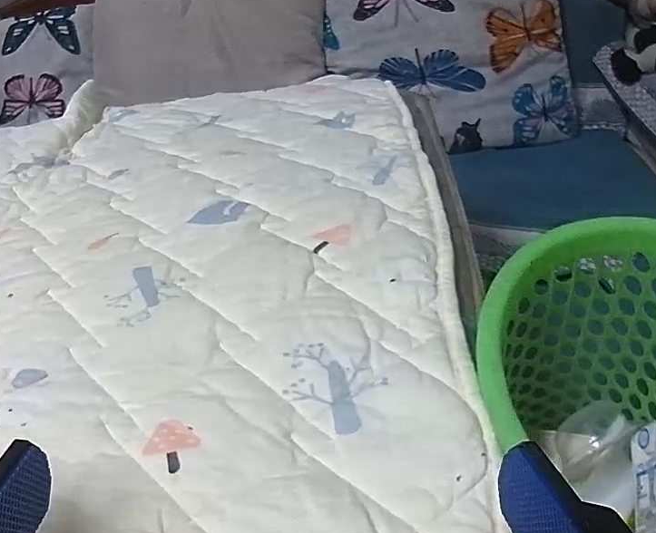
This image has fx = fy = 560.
Of the point at 176,86 and the point at 357,479, the shallower in depth is the point at 357,479.
From the point at 343,98 to the point at 259,235 it is 280mm.
The point at 259,235 sits 397mm from the camera.
The point at 83,478 appears at a camera distance of 237mm.
Relative to the camera, the point at 479,367 sits at a depth of 271mm.
